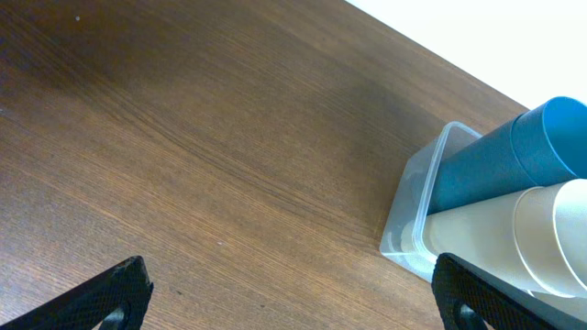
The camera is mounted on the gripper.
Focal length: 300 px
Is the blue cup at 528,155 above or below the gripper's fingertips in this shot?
Above
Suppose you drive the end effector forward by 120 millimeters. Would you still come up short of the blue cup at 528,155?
Yes
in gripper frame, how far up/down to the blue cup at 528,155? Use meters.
Down 0.037 meters
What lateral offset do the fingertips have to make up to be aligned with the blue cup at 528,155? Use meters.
Right 0.213 meters
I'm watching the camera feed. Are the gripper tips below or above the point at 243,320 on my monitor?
Above
